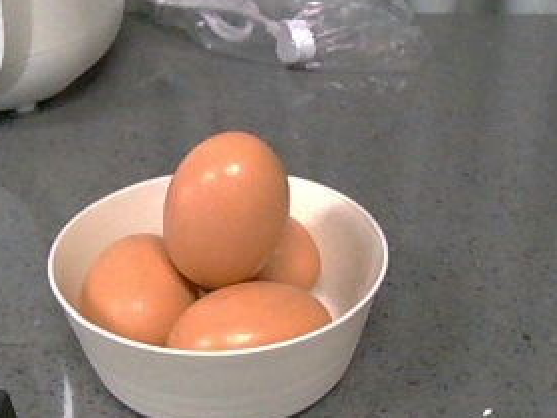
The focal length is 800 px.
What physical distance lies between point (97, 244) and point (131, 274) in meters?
0.031

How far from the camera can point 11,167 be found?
435mm

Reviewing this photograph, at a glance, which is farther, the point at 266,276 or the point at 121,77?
the point at 121,77

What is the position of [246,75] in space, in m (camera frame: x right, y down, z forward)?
(-0.023, -0.094, 0.566)

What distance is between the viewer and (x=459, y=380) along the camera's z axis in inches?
11.27

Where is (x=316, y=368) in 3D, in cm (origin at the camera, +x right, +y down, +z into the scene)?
(1.2, 5.0, 25.1)

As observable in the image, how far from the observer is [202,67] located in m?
0.578

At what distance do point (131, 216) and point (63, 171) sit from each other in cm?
13.7

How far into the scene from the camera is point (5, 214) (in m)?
0.391

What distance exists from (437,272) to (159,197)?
0.124 meters

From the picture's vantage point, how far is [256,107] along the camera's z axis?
0.515 metres

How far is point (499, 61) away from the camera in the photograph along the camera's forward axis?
0.593 metres

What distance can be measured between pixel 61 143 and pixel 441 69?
27.7 centimetres

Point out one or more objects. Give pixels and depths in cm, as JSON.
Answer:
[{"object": "round white bowl", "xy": [220, 370], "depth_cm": 23.3}]

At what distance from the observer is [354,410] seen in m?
0.273

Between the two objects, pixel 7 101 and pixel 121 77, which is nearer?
pixel 7 101

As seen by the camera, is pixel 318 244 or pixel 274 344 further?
pixel 318 244

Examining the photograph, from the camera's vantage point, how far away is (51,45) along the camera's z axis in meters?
0.467
